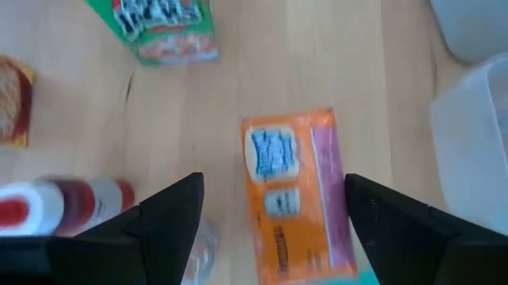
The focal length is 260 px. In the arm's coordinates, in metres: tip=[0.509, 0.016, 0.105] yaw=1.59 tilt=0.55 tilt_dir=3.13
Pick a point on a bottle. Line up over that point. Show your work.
Bottle: pixel (69, 203)
Going straight down, the gripper lands at: (277, 184)
Error right in the image ≈ -0.111 m
Error up in the image ≈ -0.009 m
Image right, in the arm's axes = (cos(yaw), sin(yaw)) = (cos(1.59), sin(1.59)) = (-0.019, 1.000)
Image up, in the arm's axes = (-sin(yaw), cos(yaw)) = (-1.000, -0.019)
Move = error right × image right + error up × image up = -0.111 × (-0.019, 1.000) + (-0.009) × (-1.000, -0.019) = (0.011, -0.111) m
New position = tip + move = (0.509, 0.016) + (0.011, -0.111) = (0.520, -0.095) m
Length of the move = √(0.011² + (-0.111)²) = 0.112 m
Lined up before the move (within 0.02 m)? 0.112 ≥ 0.02, so no
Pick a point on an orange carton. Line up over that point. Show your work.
Orange carton: pixel (294, 167)
Going straight down, the gripper lands at: (277, 184)
Error right in the image ≈ 0.005 m
Error up in the image ≈ 0.007 m
Image right, in the arm's axes = (cos(yaw), sin(yaw)) = (cos(1.59), sin(1.59)) = (-0.019, 1.000)
Image up, in the arm's axes = (-sin(yaw), cos(yaw)) = (-1.000, -0.019)
Move = error right × image right + error up × image up = 0.005 × (-0.019, 1.000) + 0.007 × (-1.000, -0.019) = (-0.007, 0.005) m
New position = tip + move = (0.509, 0.016) + (-0.007, 0.005) = (0.502, 0.021) m
Length of the move = √((-0.007)² + 0.005²) = 0.009 m
Lined up before the move (within 0.02 m)? 0.009 < 0.02, so yes
